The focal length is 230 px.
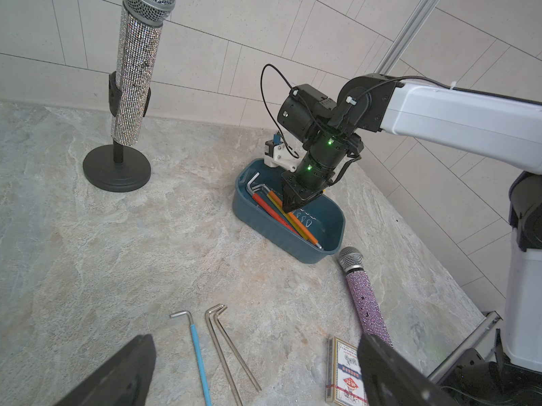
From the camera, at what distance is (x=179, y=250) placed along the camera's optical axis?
355 millimetres

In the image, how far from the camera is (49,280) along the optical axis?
0.881 ft

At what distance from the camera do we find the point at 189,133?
1.823ft

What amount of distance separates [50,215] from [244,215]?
297 millimetres

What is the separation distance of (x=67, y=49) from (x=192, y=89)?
0.765 feet

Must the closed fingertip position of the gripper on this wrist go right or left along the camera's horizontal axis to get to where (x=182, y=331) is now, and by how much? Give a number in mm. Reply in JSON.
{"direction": "left", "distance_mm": 113}

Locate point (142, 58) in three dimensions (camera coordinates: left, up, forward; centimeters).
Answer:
(14.7, 15.3, 25.5)

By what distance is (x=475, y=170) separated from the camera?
2.060ft

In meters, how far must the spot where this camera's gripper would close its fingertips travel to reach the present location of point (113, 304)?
0.28

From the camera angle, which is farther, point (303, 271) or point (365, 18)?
point (365, 18)

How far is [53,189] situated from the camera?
0.34m

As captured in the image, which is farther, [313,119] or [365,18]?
[365,18]

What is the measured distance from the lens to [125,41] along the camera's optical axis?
0.792 feet

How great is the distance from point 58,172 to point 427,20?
0.96 metres

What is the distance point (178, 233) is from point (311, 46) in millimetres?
563

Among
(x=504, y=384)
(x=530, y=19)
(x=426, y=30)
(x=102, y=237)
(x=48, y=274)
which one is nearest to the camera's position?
(x=48, y=274)

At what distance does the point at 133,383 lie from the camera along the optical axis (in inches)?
2.88

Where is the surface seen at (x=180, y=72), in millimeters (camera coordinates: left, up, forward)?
(209, 278, 519)

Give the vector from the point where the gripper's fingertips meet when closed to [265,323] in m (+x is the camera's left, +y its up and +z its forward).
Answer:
(0.005, -0.121, 0.250)

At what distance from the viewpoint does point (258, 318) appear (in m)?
0.34

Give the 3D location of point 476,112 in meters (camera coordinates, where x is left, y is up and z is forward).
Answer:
(-0.215, 0.088, 0.254)

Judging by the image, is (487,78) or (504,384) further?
(487,78)

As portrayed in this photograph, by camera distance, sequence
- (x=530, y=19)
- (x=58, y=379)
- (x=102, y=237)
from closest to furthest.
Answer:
(x=58, y=379) < (x=102, y=237) < (x=530, y=19)

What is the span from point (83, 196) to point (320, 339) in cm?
44.0

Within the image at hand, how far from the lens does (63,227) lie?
313 millimetres

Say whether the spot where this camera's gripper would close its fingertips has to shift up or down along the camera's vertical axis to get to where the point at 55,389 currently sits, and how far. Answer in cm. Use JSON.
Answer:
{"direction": "down", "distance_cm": 12.5}

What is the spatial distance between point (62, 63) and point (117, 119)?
22.9cm
